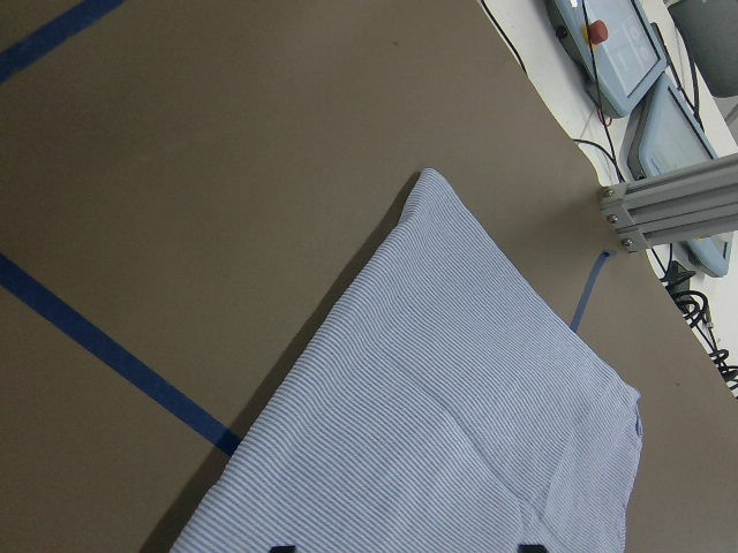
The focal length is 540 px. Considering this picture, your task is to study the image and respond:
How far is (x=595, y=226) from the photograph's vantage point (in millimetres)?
516

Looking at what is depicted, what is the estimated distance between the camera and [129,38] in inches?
10.62

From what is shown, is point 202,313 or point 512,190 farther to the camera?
point 512,190

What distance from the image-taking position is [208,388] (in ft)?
0.872

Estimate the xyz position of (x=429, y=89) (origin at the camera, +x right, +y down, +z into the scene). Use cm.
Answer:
(4.5, -14.3, 40.4)

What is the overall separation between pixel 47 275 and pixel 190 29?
0.153m

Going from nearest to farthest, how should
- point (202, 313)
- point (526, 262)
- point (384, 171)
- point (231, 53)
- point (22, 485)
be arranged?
point (22, 485), point (202, 313), point (231, 53), point (384, 171), point (526, 262)

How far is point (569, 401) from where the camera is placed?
1.438 ft

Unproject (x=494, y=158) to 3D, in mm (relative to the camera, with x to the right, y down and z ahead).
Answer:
(102, -99, 439)

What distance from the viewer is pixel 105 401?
0.238 meters

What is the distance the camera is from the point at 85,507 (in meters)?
0.226

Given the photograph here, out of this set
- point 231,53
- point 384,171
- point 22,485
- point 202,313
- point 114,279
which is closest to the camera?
point 22,485

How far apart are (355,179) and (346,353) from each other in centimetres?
11.2

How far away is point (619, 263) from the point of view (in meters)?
0.537

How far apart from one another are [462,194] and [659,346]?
12.21 inches

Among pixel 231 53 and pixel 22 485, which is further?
pixel 231 53

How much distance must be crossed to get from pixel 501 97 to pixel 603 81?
1.217 ft

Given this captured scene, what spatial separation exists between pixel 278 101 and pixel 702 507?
0.596 meters

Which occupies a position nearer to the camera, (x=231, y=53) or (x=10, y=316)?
(x=10, y=316)

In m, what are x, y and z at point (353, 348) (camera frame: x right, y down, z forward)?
(-0.010, 0.041, 0.322)

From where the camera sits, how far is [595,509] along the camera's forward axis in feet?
1.472

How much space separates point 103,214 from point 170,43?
0.102 meters

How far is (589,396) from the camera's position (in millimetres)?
450
